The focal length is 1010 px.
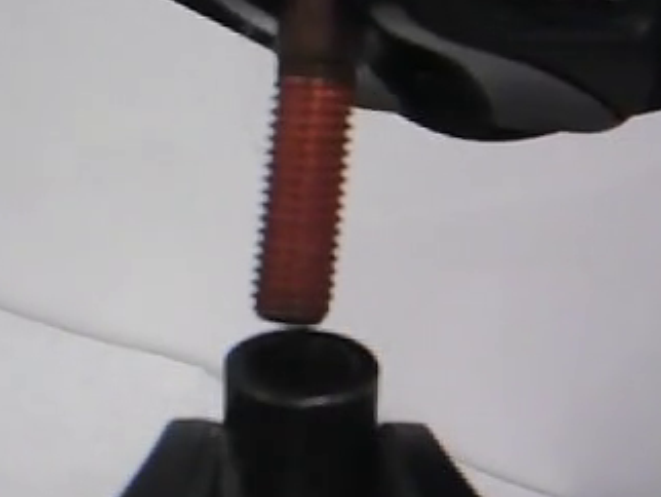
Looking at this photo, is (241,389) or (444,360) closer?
(241,389)

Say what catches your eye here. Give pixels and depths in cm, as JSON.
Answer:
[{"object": "black sleeve", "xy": [300, 485], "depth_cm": 10.9}]

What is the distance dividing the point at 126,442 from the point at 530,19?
585 millimetres

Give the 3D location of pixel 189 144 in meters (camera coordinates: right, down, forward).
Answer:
(-0.092, -0.068, 0.657)

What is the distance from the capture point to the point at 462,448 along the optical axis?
67.6cm

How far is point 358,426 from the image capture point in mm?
110

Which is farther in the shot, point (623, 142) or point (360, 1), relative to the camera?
point (623, 142)

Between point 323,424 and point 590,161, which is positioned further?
point 590,161

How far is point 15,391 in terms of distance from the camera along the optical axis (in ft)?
2.267

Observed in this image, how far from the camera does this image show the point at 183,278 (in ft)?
2.294

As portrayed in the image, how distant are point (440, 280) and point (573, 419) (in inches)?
4.90

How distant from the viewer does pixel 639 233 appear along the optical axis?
0.597 m

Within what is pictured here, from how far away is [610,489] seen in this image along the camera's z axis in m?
0.669

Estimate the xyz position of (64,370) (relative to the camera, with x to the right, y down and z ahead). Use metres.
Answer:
(-0.189, 0.087, 0.717)

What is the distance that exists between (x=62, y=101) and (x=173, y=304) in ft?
0.526

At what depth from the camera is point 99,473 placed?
65.3 cm

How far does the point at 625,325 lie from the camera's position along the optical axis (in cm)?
62.1

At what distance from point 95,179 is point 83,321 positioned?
0.372 feet
